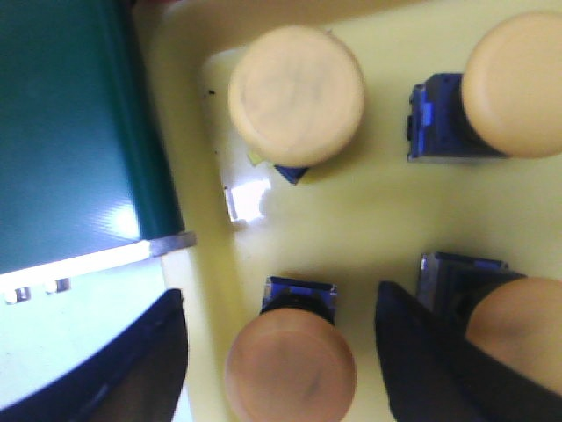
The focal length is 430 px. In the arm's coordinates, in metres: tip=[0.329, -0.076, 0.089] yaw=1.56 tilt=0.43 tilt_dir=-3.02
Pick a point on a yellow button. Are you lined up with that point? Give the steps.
Yellow button: pixel (295, 90)
Spot straight below the gripper: (290, 316)
Error right in the picture: about 0.003 m
Error up in the picture: about 0.062 m
Picture right, in the arm's axes = (cos(yaw), sin(yaw)) = (cos(1.56), sin(1.56)) = (0.011, 1.000)
Picture up, in the arm's axes = (-sin(yaw), cos(yaw)) = (-1.000, 0.011)
Move = error right * picture right + error up * picture up = 0.003 * (0.011, 1.000) + 0.062 * (-1.000, 0.011) = (-0.062, 0.004) m
New position = tip + move = (0.329, -0.076) + (-0.062, 0.004) = (0.267, -0.072) m
Length of the move = sqrt((-0.062)^2 + 0.004^2) = 0.062 m
Lined up (within 0.02 m)? 0.062 >= 0.02, so no
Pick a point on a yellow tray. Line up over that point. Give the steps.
Yellow tray: pixel (356, 224)
Spot straight below the gripper: (290, 316)
Error right in the picture: about 0.026 m
Error up in the picture: about 0.025 m
Picture right, in the arm's axes = (cos(yaw), sin(yaw)) = (cos(1.56), sin(1.56)) = (0.011, 1.000)
Picture up, in the arm's axes = (-sin(yaw), cos(yaw)) = (-1.000, 0.011)
Move = error right * picture right + error up * picture up = 0.026 * (0.011, 1.000) + 0.025 * (-1.000, 0.011) = (-0.025, 0.026) m
New position = tip + move = (0.329, -0.076) + (-0.025, 0.026) = (0.304, -0.050) m
Length of the move = sqrt((-0.025)^2 + 0.026^2) = 0.036 m
Already lined up (within 0.02 m)? 0.036 >= 0.02, so no
